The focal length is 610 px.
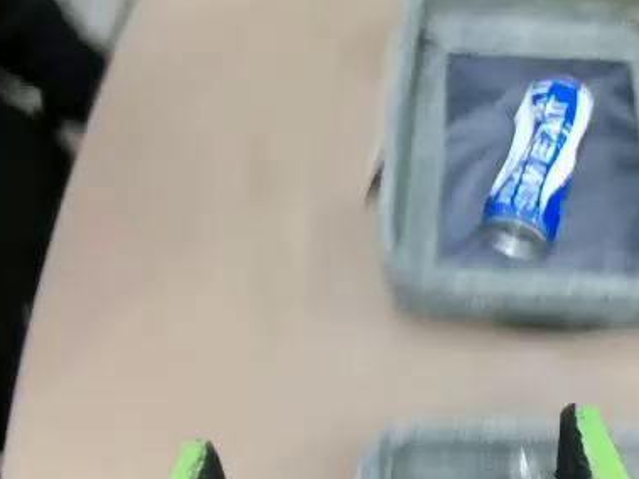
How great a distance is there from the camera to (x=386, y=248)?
360 mm

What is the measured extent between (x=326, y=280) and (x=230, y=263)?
3.12 inches

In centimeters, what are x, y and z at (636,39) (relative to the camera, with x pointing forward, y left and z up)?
(46.5, -27.3, 17.9)

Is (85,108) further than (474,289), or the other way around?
(85,108)

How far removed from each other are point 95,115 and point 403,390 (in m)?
0.401

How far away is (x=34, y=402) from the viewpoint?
462 mm

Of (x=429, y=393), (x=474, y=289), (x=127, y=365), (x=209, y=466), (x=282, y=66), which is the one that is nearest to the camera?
(x=209, y=466)

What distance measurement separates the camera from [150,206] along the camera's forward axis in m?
0.515

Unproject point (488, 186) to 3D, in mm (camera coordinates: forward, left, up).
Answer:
(454, -128, 42)

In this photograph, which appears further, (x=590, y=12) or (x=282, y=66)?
(x=282, y=66)

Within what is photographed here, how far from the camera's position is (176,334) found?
0.460 metres

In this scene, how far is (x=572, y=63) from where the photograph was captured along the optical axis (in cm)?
48.4

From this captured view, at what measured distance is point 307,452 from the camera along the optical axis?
1.324ft

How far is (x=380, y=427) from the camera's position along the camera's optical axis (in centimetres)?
40.1

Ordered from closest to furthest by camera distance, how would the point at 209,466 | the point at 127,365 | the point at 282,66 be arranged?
the point at 209,466 → the point at 127,365 → the point at 282,66

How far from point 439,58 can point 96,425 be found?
414 millimetres

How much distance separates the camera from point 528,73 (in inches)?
19.23

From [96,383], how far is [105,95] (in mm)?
292

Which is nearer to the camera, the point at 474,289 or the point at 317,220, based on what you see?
the point at 474,289

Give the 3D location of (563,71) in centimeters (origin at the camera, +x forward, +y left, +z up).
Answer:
(48.3, -20.7, 14.7)

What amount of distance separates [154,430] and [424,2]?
1.317 feet

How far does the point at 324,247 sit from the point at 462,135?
5.60 inches

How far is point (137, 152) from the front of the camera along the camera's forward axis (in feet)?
1.781
